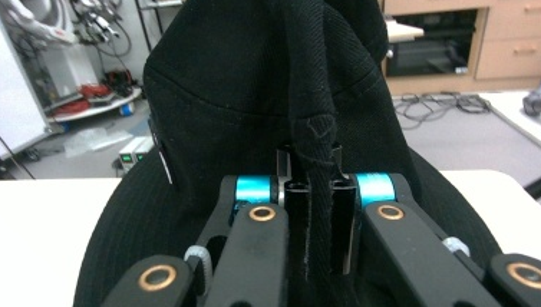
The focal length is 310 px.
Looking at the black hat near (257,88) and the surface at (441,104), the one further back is the surface at (441,104).
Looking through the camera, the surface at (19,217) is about 0.402 meters away.
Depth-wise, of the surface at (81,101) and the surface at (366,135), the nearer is the surface at (366,135).
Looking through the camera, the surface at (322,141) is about 0.085 meters away.
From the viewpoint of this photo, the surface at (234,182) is 0.093 meters away.
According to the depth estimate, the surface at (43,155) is 2.204 meters from the camera.
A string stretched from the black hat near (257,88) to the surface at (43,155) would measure 2.627 meters.
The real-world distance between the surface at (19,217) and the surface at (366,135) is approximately 0.464 meters.
